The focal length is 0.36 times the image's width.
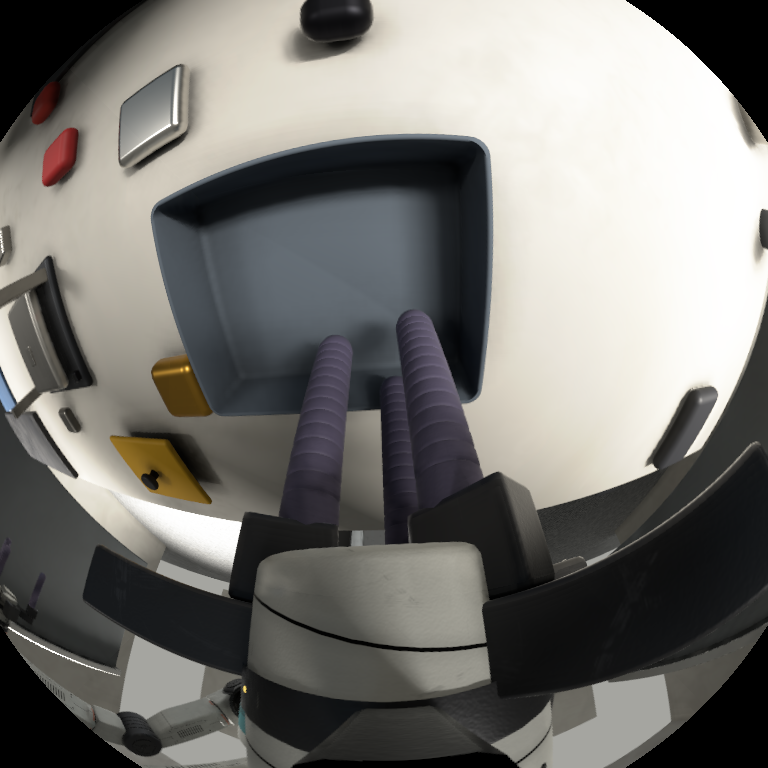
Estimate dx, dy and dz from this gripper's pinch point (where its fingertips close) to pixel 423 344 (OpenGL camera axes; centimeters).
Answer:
(1.5, -0.4, 4.3)

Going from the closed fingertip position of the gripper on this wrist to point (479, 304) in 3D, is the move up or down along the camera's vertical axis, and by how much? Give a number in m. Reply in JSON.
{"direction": "up", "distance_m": 0.020}

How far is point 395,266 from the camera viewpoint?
5.62 inches

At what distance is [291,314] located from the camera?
0.517 feet

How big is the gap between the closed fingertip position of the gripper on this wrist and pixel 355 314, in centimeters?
3.4

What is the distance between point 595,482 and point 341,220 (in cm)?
40.7

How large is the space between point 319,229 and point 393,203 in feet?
0.139

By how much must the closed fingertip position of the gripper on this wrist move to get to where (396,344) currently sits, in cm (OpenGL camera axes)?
(0.9, 0.7, -2.9)

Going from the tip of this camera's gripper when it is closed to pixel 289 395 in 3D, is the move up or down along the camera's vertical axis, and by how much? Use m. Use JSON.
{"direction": "down", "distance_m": 0.025}

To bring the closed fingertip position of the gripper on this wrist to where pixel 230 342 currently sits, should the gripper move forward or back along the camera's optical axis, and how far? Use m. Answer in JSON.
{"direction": "forward", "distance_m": 0.026}

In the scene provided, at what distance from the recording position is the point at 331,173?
0.113 m

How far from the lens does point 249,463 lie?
0.782ft

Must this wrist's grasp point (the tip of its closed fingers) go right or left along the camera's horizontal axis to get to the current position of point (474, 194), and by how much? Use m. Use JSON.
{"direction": "right", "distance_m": 0.042}

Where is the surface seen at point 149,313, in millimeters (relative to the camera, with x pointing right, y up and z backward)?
(-183, 55, -153)

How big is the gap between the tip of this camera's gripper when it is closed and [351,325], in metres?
0.034

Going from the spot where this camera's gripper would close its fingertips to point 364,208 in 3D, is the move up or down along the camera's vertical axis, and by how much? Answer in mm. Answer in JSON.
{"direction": "up", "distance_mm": 76}

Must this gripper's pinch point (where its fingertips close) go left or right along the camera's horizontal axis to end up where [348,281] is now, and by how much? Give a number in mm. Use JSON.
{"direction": "left", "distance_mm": 19}

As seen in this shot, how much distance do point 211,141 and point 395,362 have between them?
0.192 meters

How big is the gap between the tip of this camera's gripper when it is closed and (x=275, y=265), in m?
0.080

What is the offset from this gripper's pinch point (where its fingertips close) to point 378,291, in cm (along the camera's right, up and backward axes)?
(-0.2, 3.5, -1.1)
